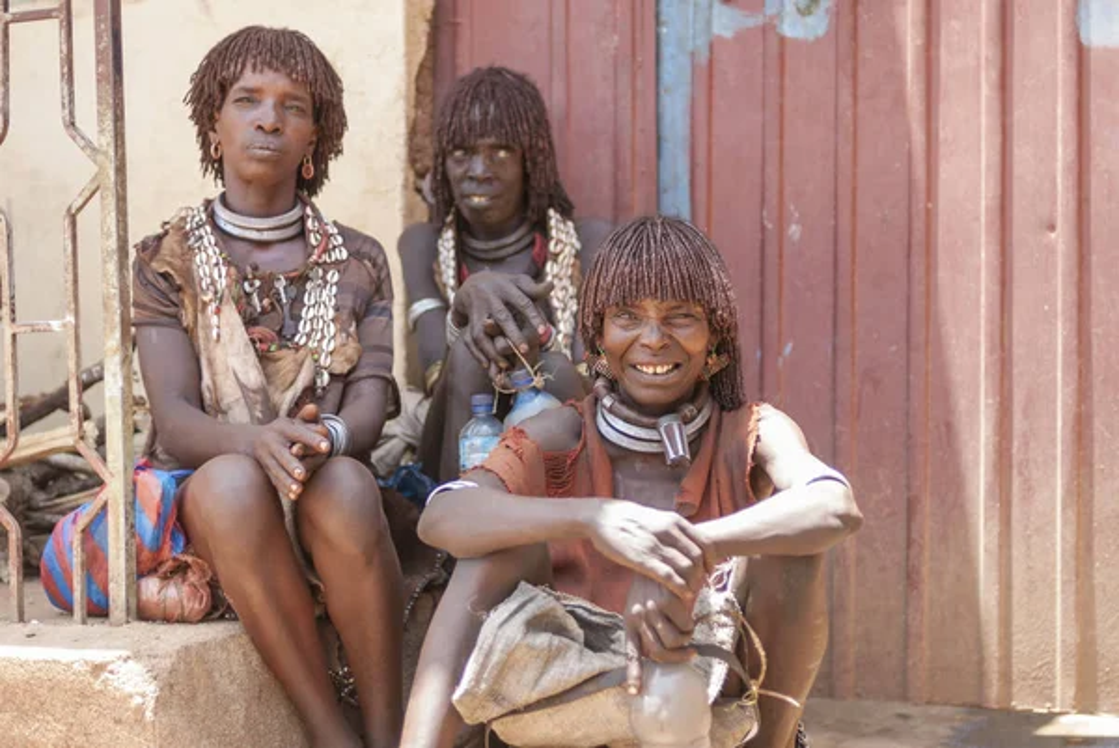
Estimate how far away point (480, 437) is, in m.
4.055
